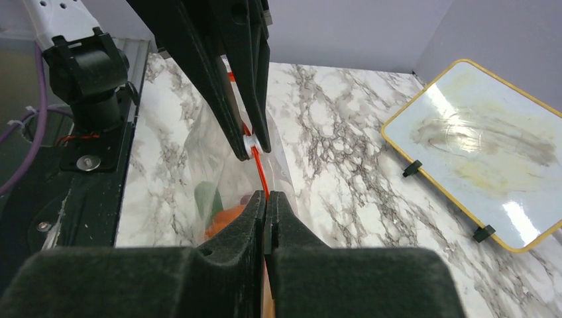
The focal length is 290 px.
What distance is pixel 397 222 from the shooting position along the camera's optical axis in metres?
0.454

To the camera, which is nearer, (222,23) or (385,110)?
(222,23)

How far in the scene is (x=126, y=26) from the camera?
633mm

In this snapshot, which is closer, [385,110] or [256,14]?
[256,14]

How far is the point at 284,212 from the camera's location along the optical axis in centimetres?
10.8

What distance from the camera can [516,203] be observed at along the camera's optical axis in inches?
17.23

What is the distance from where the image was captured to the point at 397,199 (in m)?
0.488

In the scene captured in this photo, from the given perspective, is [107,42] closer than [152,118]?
Yes

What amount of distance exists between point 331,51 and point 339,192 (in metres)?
0.462

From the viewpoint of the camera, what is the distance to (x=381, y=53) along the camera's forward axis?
2.667 feet

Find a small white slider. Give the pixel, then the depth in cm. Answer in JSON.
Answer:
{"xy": [249, 142], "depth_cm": 17.4}

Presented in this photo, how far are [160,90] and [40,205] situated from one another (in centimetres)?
28.5

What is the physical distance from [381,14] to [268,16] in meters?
0.655

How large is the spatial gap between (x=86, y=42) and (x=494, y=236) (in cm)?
63.5

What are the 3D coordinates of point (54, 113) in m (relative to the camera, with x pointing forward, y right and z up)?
(0.454, -0.365, 0.076)

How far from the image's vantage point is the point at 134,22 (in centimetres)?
63.2

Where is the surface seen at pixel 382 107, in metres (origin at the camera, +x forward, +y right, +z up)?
(0.675, 0.234, 0.126)

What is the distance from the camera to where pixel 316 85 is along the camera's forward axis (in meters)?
0.679
